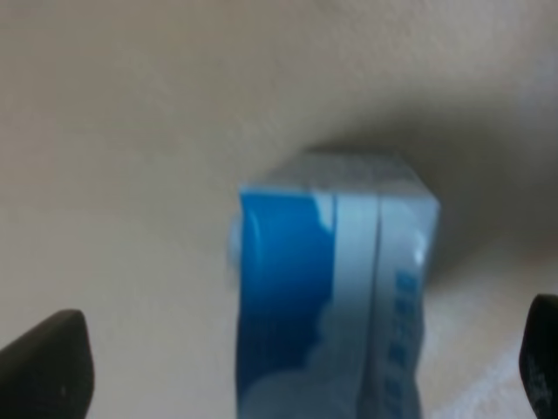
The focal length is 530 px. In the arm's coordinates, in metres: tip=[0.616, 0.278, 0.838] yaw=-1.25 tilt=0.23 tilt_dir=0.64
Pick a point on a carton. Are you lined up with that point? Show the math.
Carton: at (331, 297)
Where the gripper would land: (298, 341)
Error right in the image ≈ 0.007 m
Error up in the image ≈ 0.015 m
Image right, in the arm's axes = (cos(yaw), sin(yaw)) = (cos(-1.25), sin(-1.25)) = (0.315, -0.949)
Image up, in the arm's axes = (-sin(yaw), cos(yaw)) = (0.949, 0.315)
Move = error right × image right + error up × image up = 0.007 × (0.315, -0.949) + 0.015 × (0.949, 0.315) = (0.016, -0.002) m
Goal = tip + move = (0.616, 0.278) + (0.016, -0.002) = (0.632, 0.276) m
Distance to move = √(0.016² + (-0.002)²) = 0.016 m
Lined up (within 0.02 m)? 0.016 < 0.02, so yes
